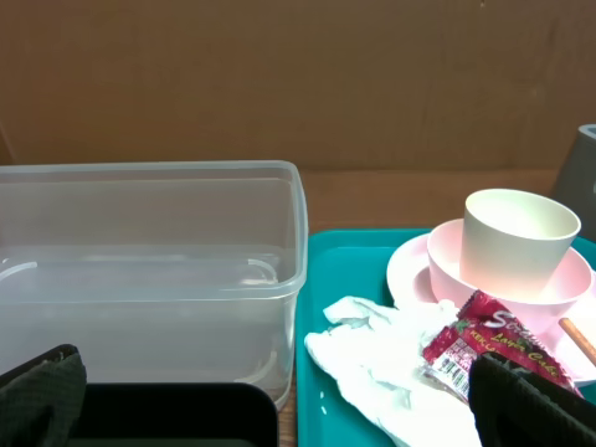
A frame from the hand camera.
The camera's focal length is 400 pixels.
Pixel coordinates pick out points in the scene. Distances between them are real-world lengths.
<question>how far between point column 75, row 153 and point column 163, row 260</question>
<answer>32.2 cm</answer>
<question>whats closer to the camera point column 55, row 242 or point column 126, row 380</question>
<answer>Point column 126, row 380</answer>
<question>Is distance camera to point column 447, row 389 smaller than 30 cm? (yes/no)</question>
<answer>Yes</answer>
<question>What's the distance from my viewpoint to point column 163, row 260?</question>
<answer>40.7 cm</answer>
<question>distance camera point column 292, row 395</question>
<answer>27.3 cm</answer>
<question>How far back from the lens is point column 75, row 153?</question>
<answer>60.6 cm</answer>
